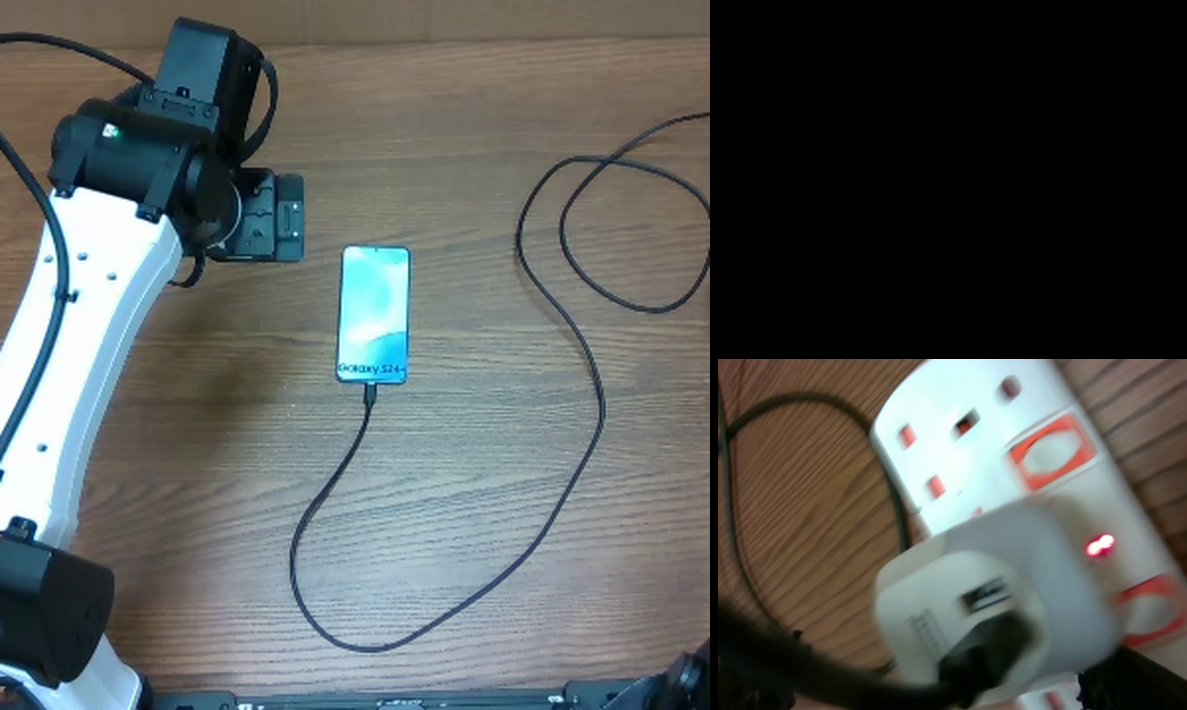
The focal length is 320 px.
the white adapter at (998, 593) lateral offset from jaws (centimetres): right 1.2
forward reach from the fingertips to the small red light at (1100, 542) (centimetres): 1.2
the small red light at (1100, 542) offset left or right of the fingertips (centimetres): right 4.5
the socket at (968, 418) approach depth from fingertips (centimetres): 3.8
